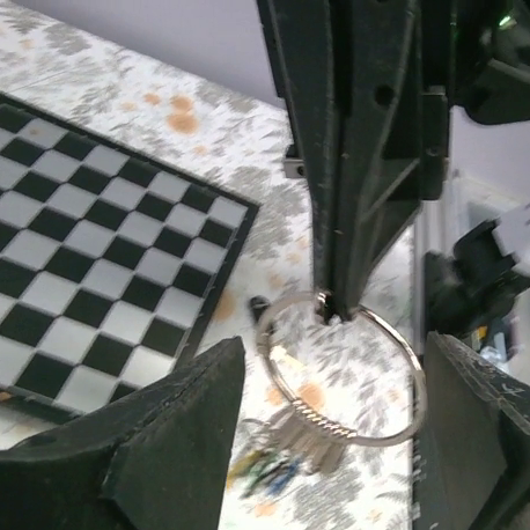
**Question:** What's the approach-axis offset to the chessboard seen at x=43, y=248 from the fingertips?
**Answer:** roughly 0.241 m

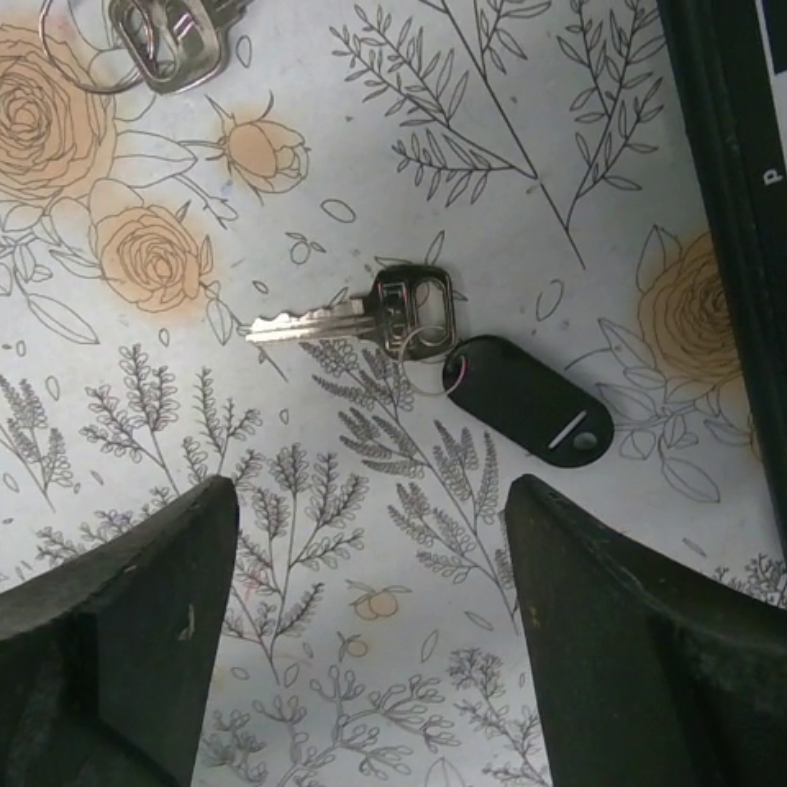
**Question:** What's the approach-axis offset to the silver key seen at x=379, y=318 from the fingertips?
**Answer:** roughly 0.048 m

